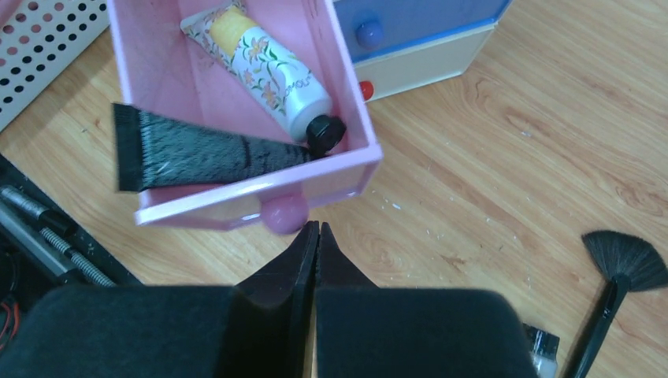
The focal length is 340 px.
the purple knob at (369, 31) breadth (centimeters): 1.9
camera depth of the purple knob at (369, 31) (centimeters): 23.0
